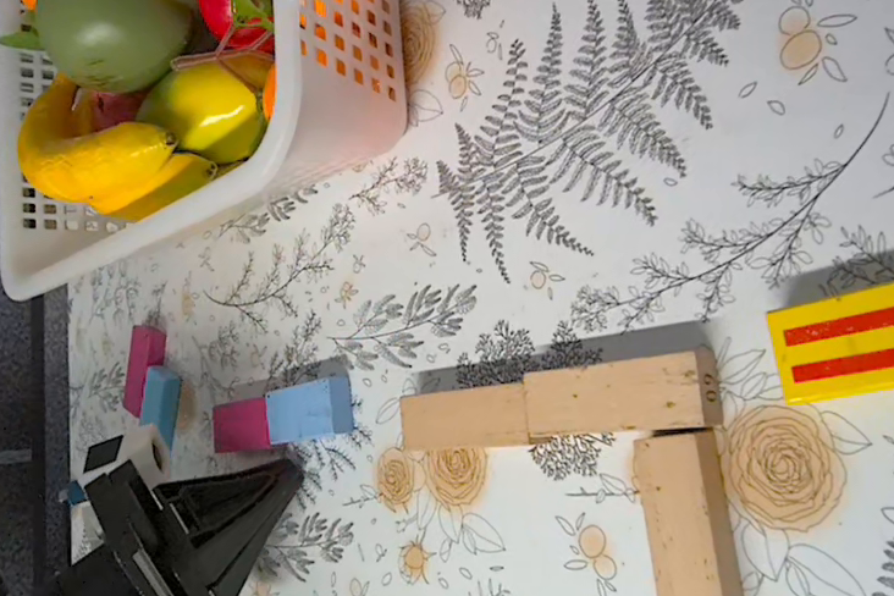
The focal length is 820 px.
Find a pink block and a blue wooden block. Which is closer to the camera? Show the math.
Pink block: pixel (144, 362), depth ≈ 61.2 cm
Blue wooden block: pixel (307, 407), depth ≈ 45.2 cm
Depths: 45.2 < 61.2
Closer: blue wooden block
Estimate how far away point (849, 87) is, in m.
0.265
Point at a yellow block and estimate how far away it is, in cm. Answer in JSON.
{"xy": [893, 336], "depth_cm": 24.0}
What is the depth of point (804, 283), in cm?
27.3
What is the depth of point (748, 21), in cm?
29.1
